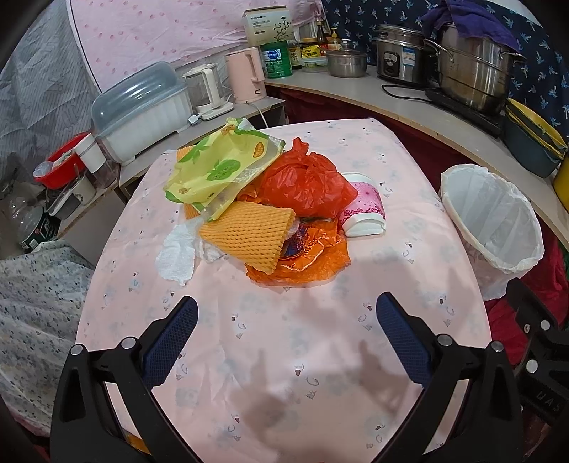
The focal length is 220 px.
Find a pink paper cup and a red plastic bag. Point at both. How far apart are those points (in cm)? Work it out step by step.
Pink paper cup: at (362, 210), depth ≈ 26.9 cm
Red plastic bag: at (305, 181), depth ≈ 25.1 cm
Offset in the image plane ≈ 8.2 cm
Depth offset = 26.9 - 25.1 = 1.8 cm
Total distance = √(offset in the image plane² + depth offset²) = √(8.2² + 1.8²) = 8.4 cm
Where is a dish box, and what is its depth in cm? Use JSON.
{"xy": [142, 110], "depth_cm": 56.0}
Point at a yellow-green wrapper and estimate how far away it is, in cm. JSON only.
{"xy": [221, 167], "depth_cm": 26.9}
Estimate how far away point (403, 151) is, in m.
0.393
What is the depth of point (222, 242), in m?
0.260
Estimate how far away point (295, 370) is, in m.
0.195
